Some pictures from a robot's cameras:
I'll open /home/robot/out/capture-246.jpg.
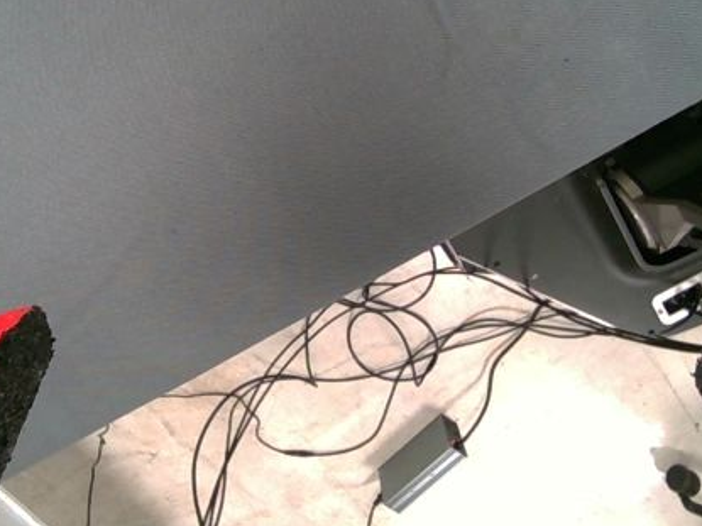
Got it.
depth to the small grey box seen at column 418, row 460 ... 1.4 meters
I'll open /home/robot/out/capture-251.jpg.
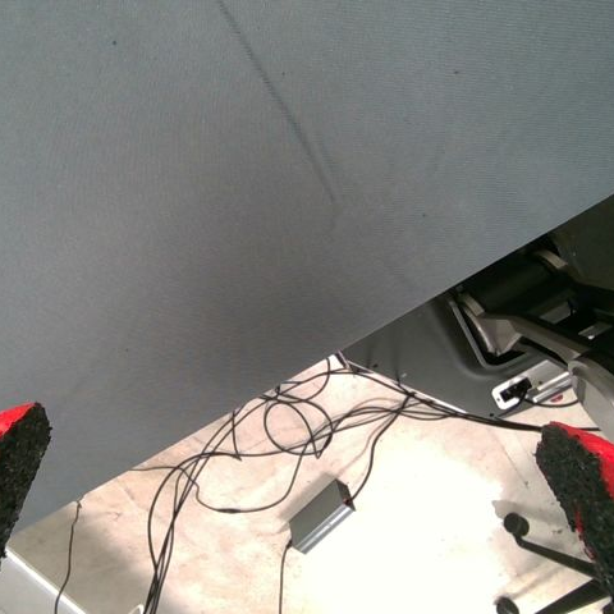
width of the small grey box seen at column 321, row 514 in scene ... 0.1 meters
